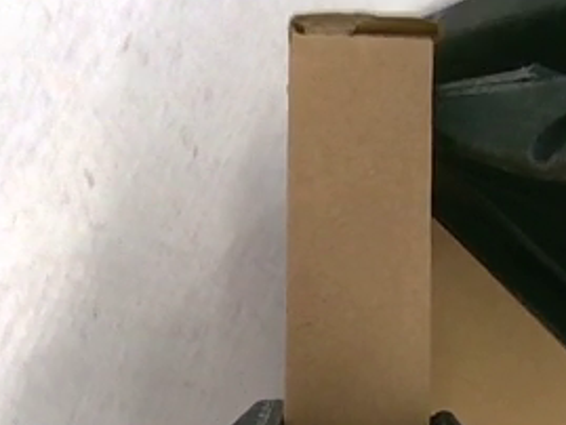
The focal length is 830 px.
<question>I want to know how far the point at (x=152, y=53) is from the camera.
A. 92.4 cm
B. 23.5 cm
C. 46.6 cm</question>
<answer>B.</answer>
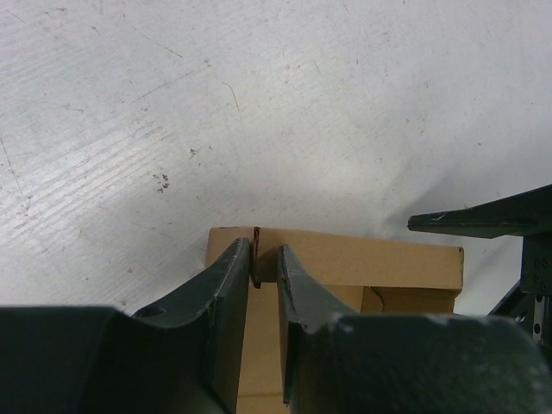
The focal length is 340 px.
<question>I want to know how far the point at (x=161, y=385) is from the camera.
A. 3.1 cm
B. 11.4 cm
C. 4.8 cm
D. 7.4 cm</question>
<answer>C.</answer>
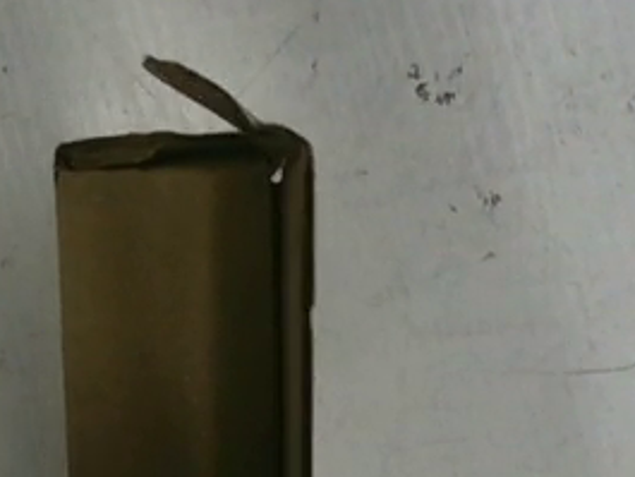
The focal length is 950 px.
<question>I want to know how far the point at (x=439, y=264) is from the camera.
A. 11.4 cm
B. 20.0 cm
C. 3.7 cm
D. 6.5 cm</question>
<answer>B.</answer>
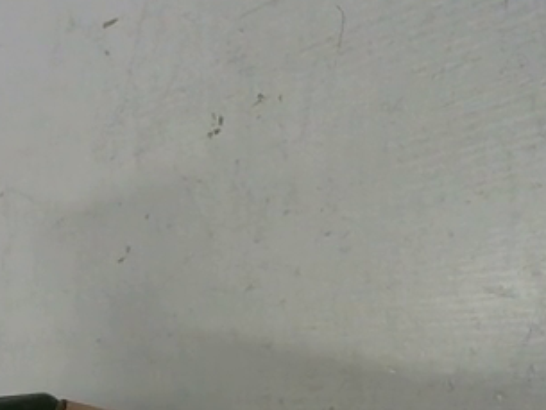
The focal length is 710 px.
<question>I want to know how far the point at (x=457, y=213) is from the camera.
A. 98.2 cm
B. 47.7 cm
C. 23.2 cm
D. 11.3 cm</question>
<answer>C.</answer>
